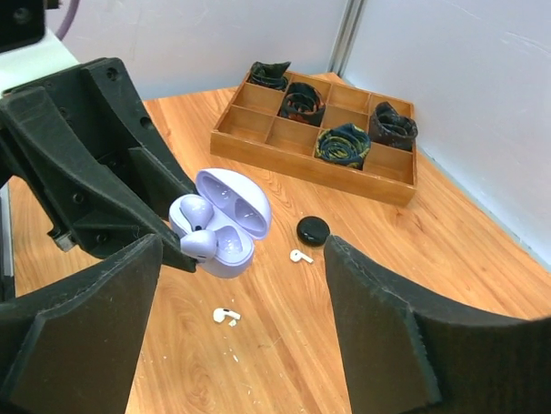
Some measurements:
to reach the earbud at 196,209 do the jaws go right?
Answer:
no
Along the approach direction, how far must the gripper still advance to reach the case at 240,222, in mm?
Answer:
22
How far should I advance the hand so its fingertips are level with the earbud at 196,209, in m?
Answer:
0.024
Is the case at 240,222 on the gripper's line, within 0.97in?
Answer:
yes
